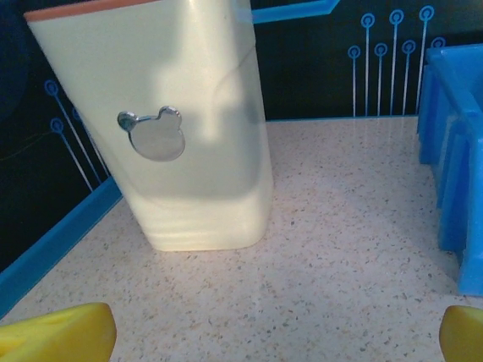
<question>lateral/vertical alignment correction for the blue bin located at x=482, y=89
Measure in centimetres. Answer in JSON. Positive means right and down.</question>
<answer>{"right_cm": 20.6, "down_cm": -2.6}</answer>
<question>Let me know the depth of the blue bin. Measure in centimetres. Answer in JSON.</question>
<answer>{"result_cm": 32.6}</answer>
